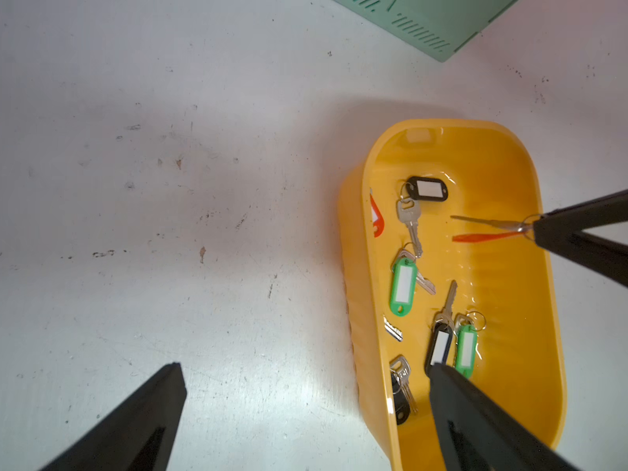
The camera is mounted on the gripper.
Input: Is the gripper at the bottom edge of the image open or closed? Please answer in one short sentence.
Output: The gripper is open.
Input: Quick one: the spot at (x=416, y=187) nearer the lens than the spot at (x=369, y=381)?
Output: no
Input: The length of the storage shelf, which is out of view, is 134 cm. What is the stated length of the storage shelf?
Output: 134 cm
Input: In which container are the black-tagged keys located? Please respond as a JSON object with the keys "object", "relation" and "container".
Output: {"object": "black-tagged keys", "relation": "in", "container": "yellow bin"}
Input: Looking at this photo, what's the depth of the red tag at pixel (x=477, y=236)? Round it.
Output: The camera is 26 centimeters from the red tag at pixel (x=477, y=236).
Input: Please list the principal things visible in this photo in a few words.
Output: Yellow bin, keys, key tags, gripper fingers, green perforated object
